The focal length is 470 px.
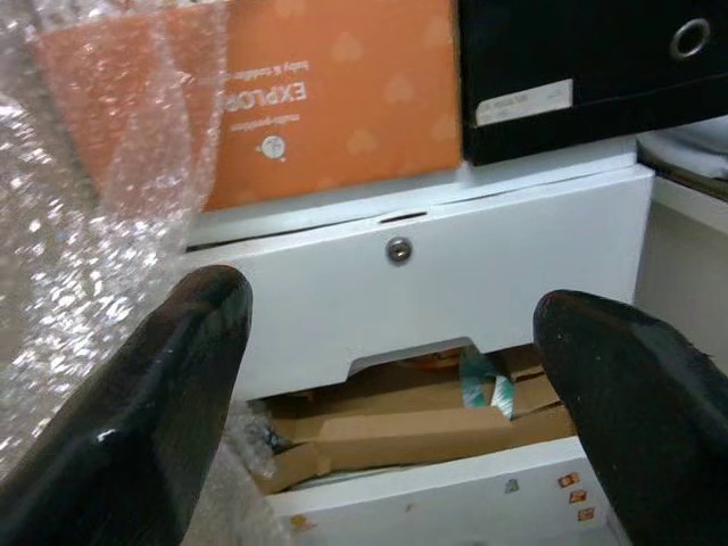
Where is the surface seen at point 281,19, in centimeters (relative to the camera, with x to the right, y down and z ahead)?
(-5.2, -15.8, 28.7)

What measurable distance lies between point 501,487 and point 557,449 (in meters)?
0.074

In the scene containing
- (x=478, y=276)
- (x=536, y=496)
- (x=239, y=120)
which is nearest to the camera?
(x=239, y=120)

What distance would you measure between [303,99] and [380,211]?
98 mm

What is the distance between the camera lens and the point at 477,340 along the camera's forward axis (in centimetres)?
41.2

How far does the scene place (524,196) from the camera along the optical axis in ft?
1.151

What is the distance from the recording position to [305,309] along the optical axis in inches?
14.55

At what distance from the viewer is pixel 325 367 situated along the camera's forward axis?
0.402 metres

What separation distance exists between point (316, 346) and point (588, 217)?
244mm

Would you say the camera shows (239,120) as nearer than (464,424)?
Yes

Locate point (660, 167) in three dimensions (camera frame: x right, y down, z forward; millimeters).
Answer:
(267, -95, 416)

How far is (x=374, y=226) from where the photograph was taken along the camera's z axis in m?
0.344

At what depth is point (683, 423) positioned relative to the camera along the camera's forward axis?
60mm

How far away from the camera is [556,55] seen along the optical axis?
0.304 meters

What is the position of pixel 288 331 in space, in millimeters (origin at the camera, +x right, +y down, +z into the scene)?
(-63, 48, 377)

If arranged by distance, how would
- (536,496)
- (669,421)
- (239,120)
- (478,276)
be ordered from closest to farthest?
(669,421)
(239,120)
(478,276)
(536,496)

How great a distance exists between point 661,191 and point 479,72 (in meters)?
0.210

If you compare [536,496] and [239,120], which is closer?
[239,120]

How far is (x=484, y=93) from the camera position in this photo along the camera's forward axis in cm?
31.2

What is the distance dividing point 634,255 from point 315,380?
0.295 meters

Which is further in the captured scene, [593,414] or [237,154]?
[237,154]

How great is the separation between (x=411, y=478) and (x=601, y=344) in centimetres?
45.6

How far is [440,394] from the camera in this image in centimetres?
52.5
